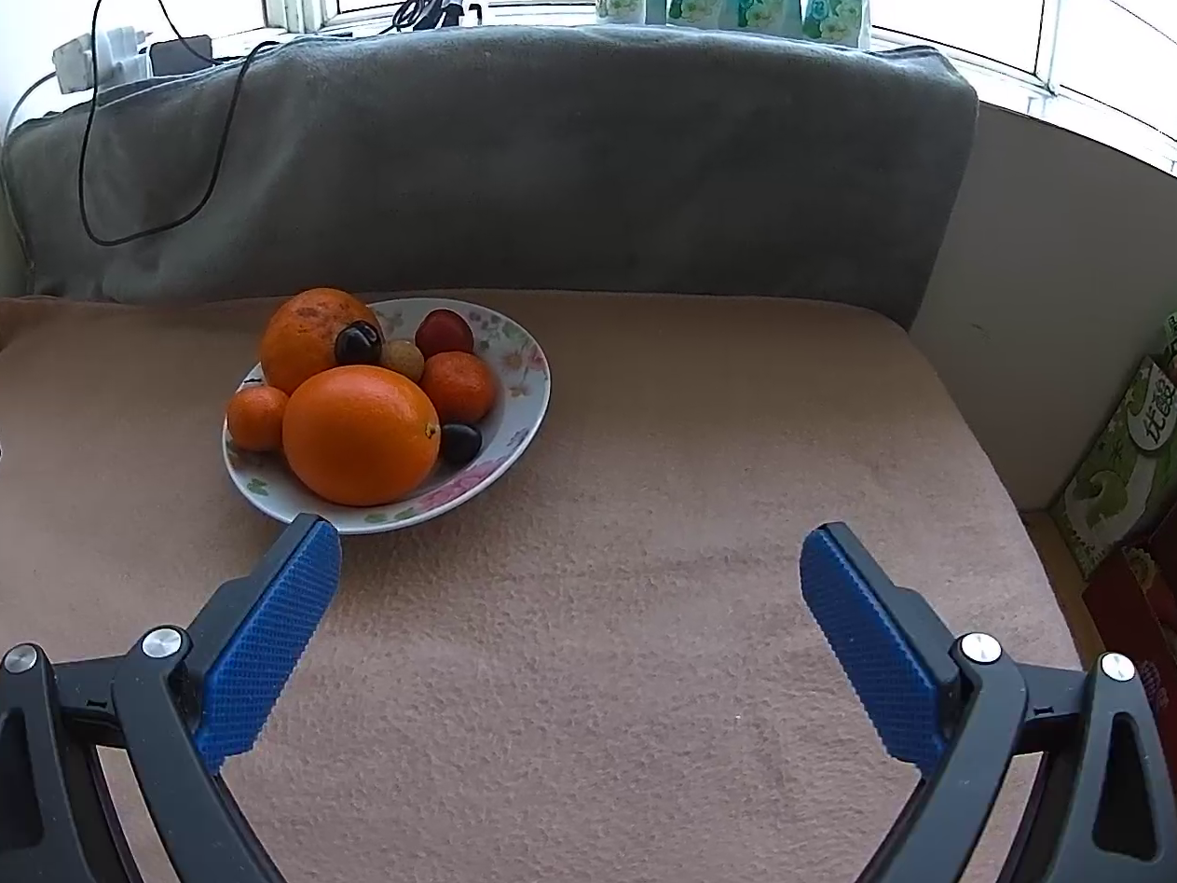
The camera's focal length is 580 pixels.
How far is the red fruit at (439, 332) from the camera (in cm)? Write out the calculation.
Physical size: about 3.3 cm
Edges: (414, 335), (471, 329)
Size in pixels = sqrt((471 - 414)^2 + (335 - 329)^2) = 57 px
Distance = focal length * physical size / size in pixels = 580 * 3.3 / 57 = 33.6 cm
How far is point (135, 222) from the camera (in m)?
0.357
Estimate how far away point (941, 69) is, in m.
0.284
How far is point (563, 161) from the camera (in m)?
0.332
